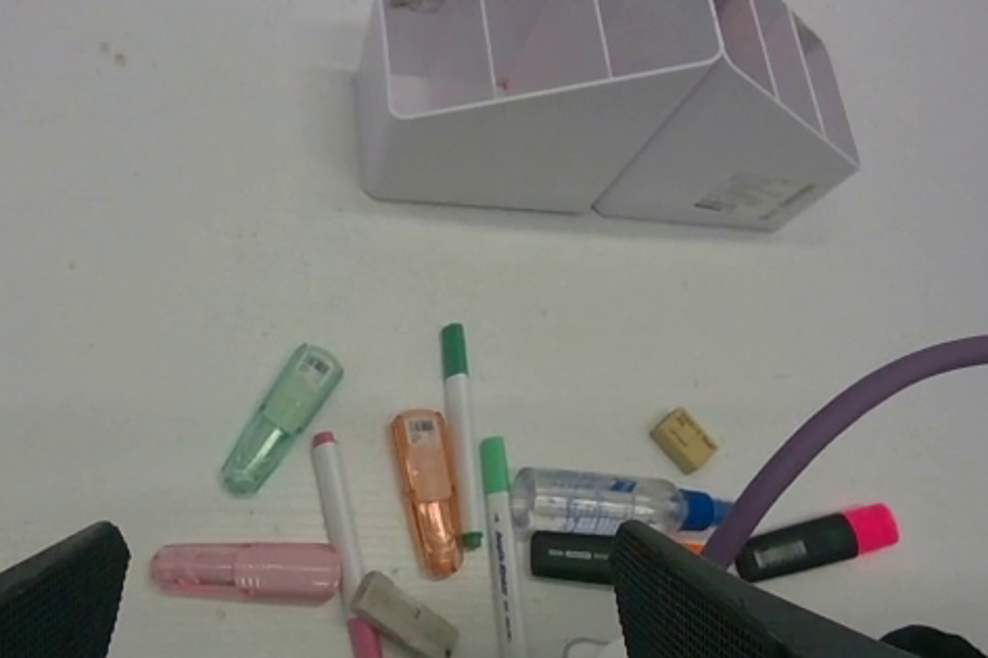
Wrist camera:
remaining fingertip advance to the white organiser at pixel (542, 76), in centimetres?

approx. 32.8 centimetres

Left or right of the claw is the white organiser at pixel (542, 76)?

right

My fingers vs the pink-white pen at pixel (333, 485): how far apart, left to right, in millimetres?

25 millimetres left

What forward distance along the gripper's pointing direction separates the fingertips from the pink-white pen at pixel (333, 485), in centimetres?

approx. 17.2 centimetres

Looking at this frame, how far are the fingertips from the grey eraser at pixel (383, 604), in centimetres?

approx. 23.0 centimetres

